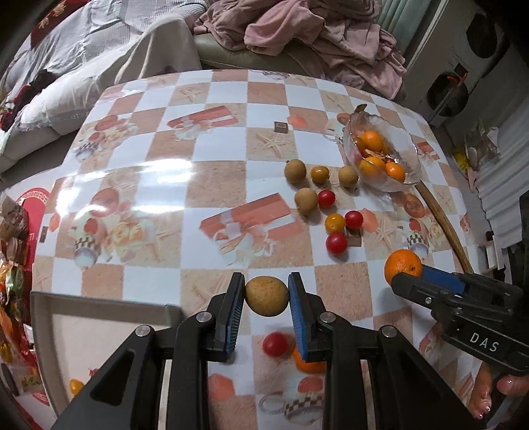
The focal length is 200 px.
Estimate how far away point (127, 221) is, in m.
0.187
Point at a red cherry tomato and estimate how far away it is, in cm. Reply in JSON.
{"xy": [275, 344], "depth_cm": 15.0}
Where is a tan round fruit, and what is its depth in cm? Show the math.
Pixel: (266, 297)
Edge pixels: (267, 275), (267, 317)
Apparent size = 317 - 275 = 42 px
Actual size: about 2.3 cm
Distance = focal length * actual size / apparent size = 200 * 2.3 / 42 = 11.0 cm
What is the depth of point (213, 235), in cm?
19.6
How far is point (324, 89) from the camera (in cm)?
31.2
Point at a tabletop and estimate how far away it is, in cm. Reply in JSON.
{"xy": [159, 185], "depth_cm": 20.7}
